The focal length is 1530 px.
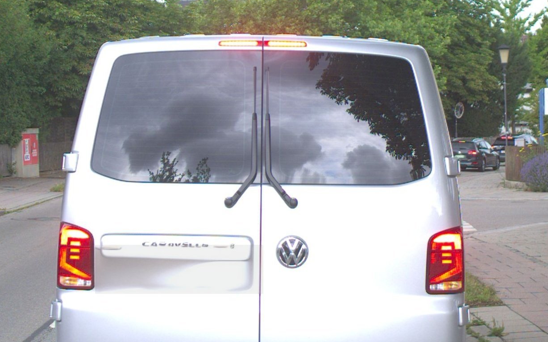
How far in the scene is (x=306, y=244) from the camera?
21.0 ft

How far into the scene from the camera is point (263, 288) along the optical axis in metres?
6.34

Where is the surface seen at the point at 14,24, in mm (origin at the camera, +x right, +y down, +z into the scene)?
(-6494, -3644, 38214)

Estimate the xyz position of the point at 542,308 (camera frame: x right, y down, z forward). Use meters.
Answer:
(2.35, 1.19, 13.43)

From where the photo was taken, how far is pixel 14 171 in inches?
1817

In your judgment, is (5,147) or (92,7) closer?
(5,147)

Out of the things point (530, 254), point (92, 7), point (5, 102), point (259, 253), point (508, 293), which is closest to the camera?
point (259, 253)

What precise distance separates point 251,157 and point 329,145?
0.33 m

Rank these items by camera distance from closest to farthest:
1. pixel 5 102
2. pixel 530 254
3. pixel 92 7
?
pixel 530 254 < pixel 5 102 < pixel 92 7

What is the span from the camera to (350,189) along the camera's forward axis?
643 centimetres

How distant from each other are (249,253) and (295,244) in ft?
0.65

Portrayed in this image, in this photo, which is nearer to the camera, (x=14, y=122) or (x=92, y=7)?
(x=14, y=122)

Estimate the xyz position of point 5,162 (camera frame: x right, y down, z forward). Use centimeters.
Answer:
(-789, -26, 4481)

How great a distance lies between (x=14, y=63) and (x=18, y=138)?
5.97 meters

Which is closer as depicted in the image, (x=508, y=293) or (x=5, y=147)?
(x=508, y=293)

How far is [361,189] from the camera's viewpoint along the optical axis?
6.38 m

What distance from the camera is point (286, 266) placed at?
6268 mm

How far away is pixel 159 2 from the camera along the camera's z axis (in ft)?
173

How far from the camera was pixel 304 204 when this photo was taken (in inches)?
250

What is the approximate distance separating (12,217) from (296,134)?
2181cm

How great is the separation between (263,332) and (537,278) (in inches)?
372

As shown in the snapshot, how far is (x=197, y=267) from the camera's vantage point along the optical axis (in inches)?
252

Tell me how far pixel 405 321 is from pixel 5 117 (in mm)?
38235
